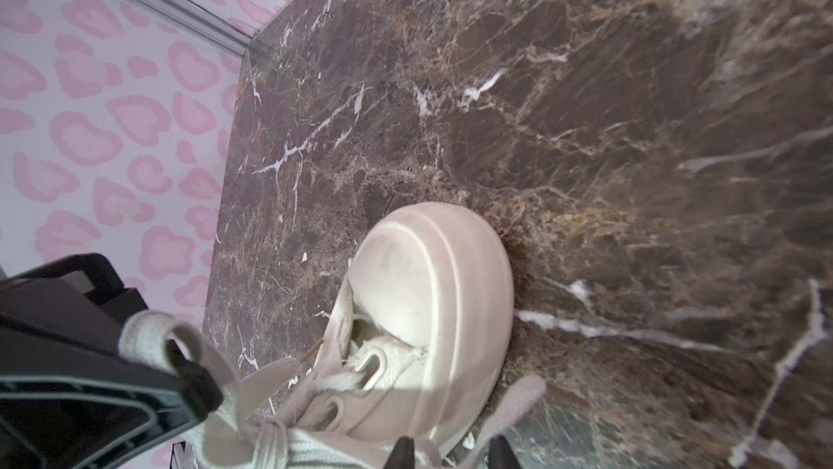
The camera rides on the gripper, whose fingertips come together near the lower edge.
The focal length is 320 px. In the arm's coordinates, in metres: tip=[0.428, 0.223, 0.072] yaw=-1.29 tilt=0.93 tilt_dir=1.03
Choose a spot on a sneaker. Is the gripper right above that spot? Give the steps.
Sneaker: at (402, 375)
Going straight down, the gripper lands at: (539, 415)
Offset right in the picture ~ -0.034 m
Offset up in the picture ~ 0.018 m
Picture right, in the arm's axes = (cos(yaw), sin(yaw)) = (cos(-1.29), sin(-1.29)) = (0.277, -0.961)
Picture up, in the arm's axes = (-sin(yaw), cos(yaw)) = (0.961, 0.277)
Move = offset right * picture right + offset up * picture up = -0.034 * (0.277, -0.961) + 0.018 * (0.961, 0.277) = (0.008, 0.038) m
Goal = tip + move = (0.428, 0.223) + (0.008, 0.038) = (0.436, 0.261) m
Length of the move = sqrt(0.008**2 + 0.038**2) = 0.039 m
Lined up (within 0.02 m)? 0.039 >= 0.02, so no
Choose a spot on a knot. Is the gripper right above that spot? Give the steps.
Knot: at (270, 448)
Going straight down, the gripper lands at: (539, 415)
Offset right in the picture ~ -0.080 m
Offset up in the picture ~ -0.009 m
Picture right, in the arm's axes = (cos(yaw), sin(yaw)) = (cos(-1.29), sin(-1.29)) = (0.277, -0.961)
Picture up, in the arm's axes = (-sin(yaw), cos(yaw)) = (0.961, 0.277)
Move = offset right * picture right + offset up * picture up = -0.080 * (0.277, -0.961) + (-0.009) * (0.961, 0.277) = (-0.031, 0.074) m
Goal = tip + move = (0.428, 0.223) + (-0.031, 0.074) = (0.397, 0.297) m
Length of the move = sqrt((-0.031)**2 + 0.074**2) = 0.080 m
Lined up (within 0.02 m)? 0.080 >= 0.02, so no
